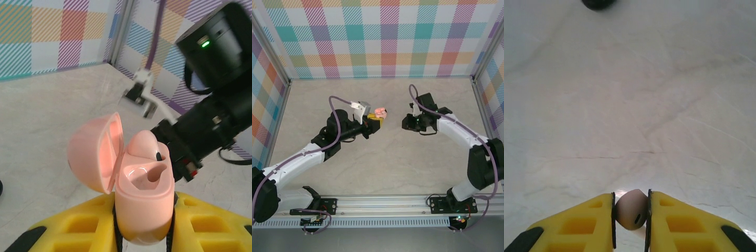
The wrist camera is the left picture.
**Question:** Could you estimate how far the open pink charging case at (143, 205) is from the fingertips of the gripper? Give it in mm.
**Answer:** 29

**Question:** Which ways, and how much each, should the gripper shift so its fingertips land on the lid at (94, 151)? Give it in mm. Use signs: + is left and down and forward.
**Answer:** 17, -35, -11

